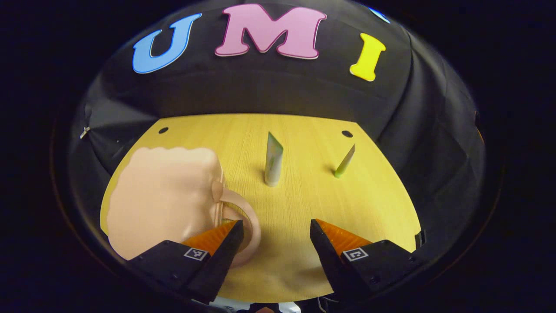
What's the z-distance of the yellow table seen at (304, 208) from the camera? Approximately 31.2 cm
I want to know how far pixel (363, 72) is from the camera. Approximately 41.3 cm
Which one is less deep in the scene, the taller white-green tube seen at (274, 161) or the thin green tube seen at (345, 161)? The taller white-green tube
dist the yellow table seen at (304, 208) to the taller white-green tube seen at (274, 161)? Approximately 15.2 cm
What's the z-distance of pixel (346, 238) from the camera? Approximately 9.0 cm
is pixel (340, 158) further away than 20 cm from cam Yes
